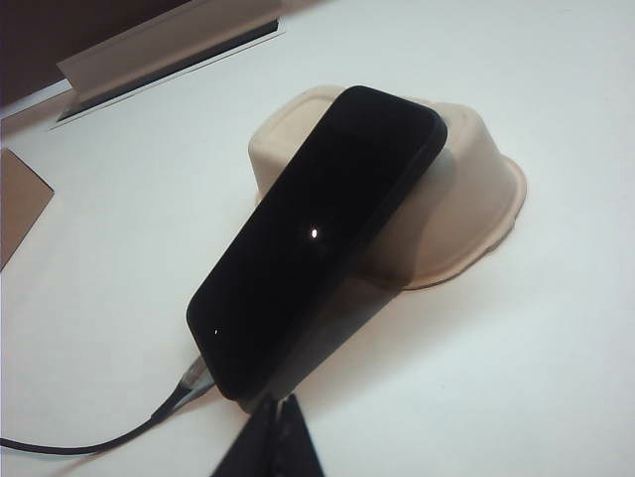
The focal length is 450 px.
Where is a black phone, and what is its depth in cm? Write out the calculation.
Location: (373, 143)
Edge pixels: (208, 364), (406, 100)
Size in the image = sqrt((406 - 208)^2 + (364 - 100)^2) = 330 px
True size ≈ 16.0 cm
Depth = focal length * true size / size in the image = 450 * 16.0 / 330 = 21.8 cm
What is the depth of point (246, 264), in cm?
23.5
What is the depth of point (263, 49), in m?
0.56
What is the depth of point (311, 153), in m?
0.24
